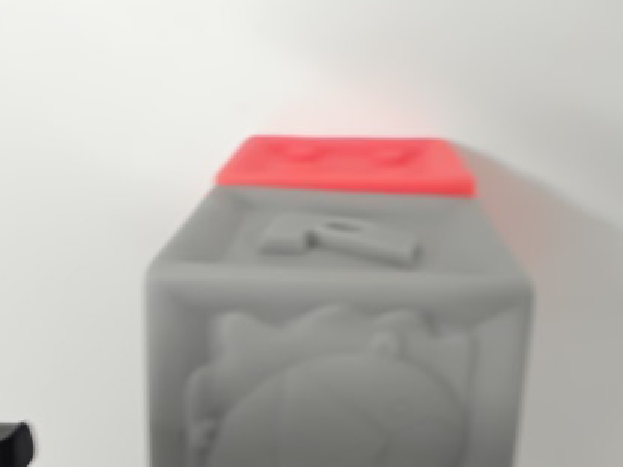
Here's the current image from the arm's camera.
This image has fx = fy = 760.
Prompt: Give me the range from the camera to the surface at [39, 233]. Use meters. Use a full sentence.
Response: Looking through the camera, the surface at [39, 233] is about 0.214 meters away.

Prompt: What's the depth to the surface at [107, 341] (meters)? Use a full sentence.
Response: The surface at [107, 341] has a depth from the camera of 0.221 meters.

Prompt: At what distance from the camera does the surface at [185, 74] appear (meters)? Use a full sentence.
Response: Seen from the camera, the surface at [185, 74] lies at a depth of 0.200 meters.

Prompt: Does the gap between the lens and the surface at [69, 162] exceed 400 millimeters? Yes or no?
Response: no

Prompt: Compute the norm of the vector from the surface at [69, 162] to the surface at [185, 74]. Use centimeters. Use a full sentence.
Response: A straight line from the surface at [69, 162] to the surface at [185, 74] would be 4.0 centimeters long.

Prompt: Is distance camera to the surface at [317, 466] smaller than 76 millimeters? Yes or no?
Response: no

